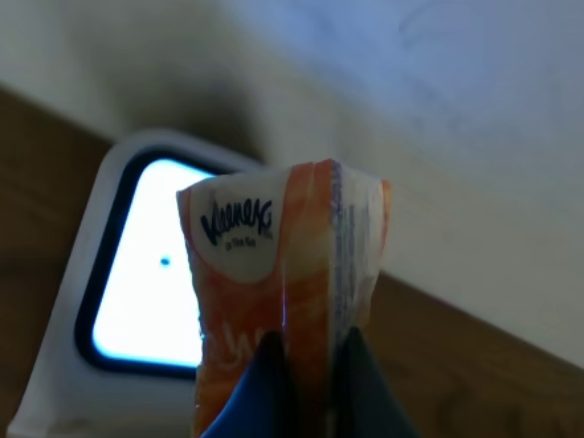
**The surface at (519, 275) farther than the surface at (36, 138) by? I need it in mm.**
85 mm.

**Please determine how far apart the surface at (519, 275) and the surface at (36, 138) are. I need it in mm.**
338 mm.

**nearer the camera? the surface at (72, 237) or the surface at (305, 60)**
The surface at (305, 60).

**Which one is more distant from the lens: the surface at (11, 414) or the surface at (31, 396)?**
The surface at (11, 414).

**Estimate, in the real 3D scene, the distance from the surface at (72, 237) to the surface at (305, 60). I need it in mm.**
151 mm.

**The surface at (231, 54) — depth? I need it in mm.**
196 mm.

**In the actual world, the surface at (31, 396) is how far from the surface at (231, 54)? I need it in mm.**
156 mm.

